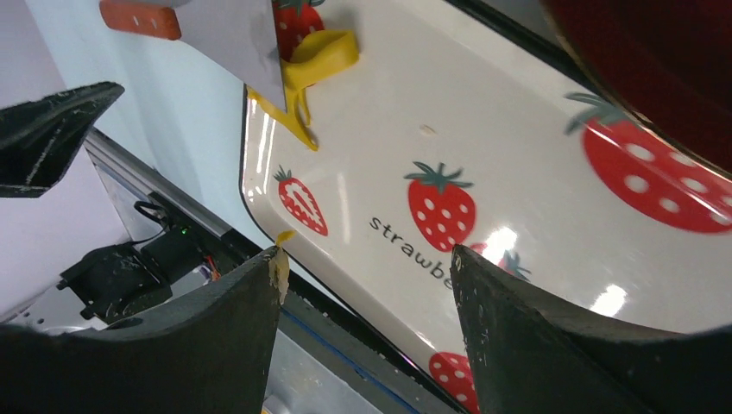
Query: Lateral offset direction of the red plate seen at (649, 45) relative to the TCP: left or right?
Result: Should be right.
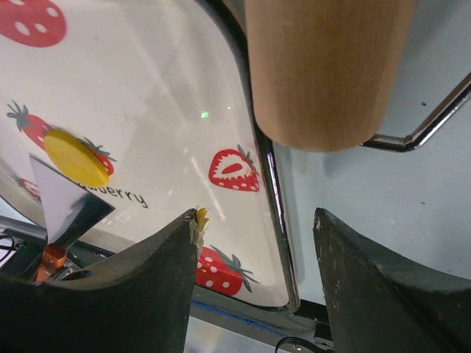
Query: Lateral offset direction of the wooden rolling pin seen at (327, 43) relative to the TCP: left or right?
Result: Should be right.
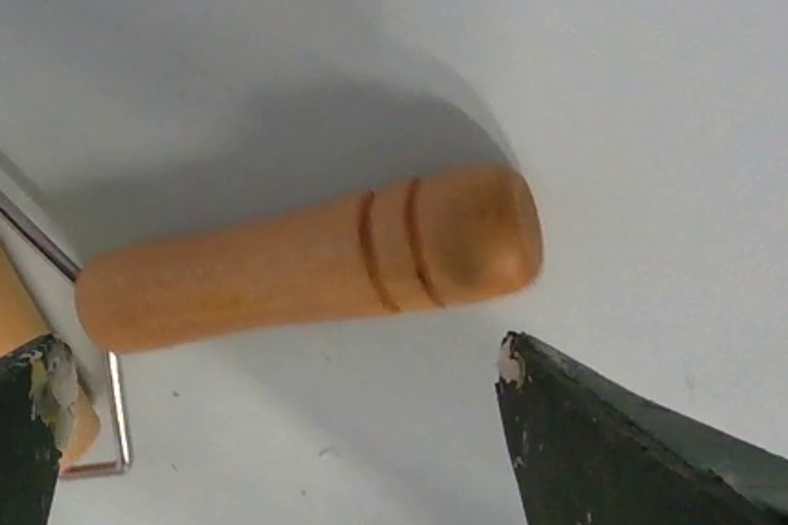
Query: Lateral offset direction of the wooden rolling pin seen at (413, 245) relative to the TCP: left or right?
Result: Should be right.
